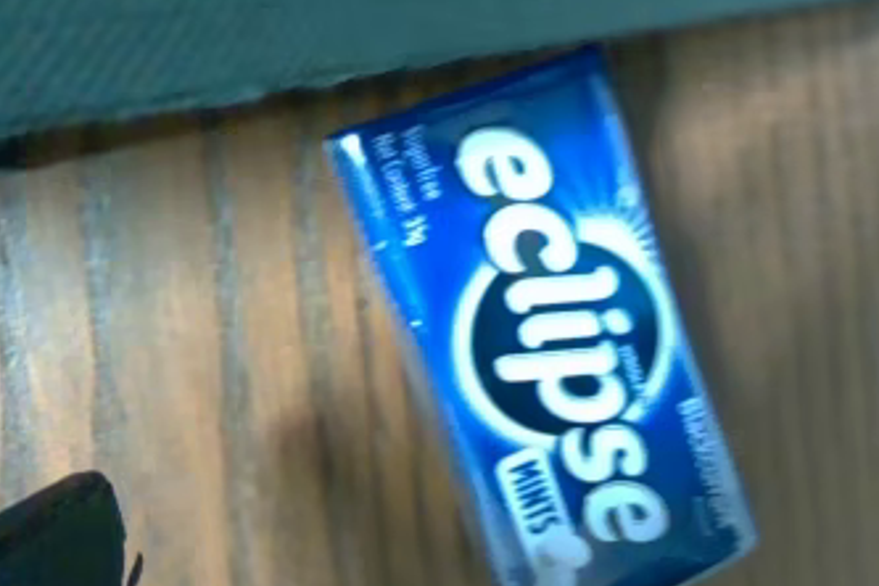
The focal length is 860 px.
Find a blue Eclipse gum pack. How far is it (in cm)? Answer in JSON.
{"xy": [489, 178], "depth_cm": 11.1}
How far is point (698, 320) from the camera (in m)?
0.146
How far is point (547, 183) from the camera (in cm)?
11.3
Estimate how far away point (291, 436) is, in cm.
13.1
